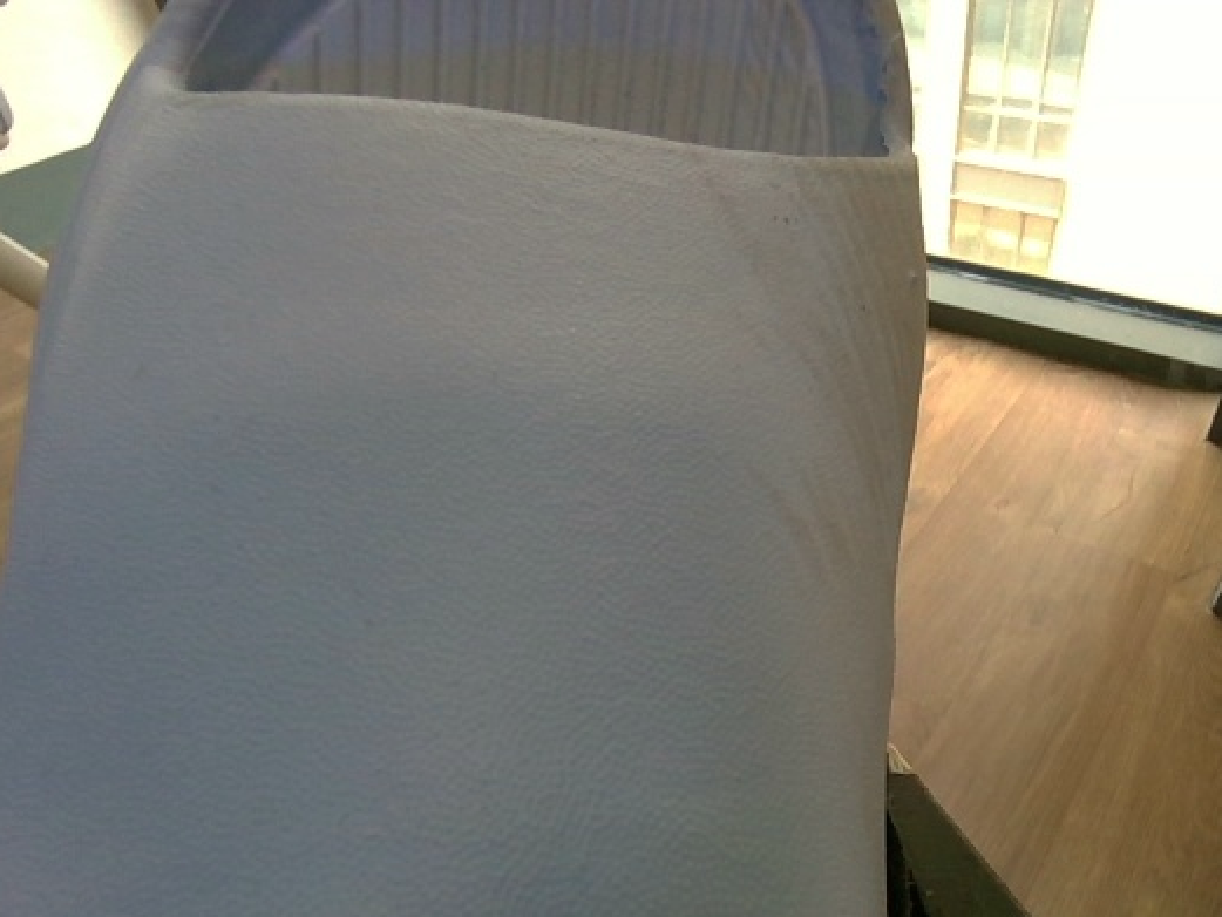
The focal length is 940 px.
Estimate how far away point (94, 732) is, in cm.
6.3
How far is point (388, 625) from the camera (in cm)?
6.3
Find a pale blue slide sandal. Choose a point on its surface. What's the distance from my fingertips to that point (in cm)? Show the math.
Where the fingertips would meet: at (825, 773), depth ≈ 10.2 cm
Pale blue slide sandal: at (465, 540), depth ≈ 6.5 cm
Forward = object depth - fingertip depth = 6.5 - 10.2 = -3.7 cm
Right of the fingertips ≈ -2.8 cm
Down from the fingertips ≈ -2.4 cm
Total distance = √(forward² + right² + down²) = √((-3.7)² + (-2.8)² + (-2.4)²) = 5.2 cm
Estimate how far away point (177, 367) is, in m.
0.069
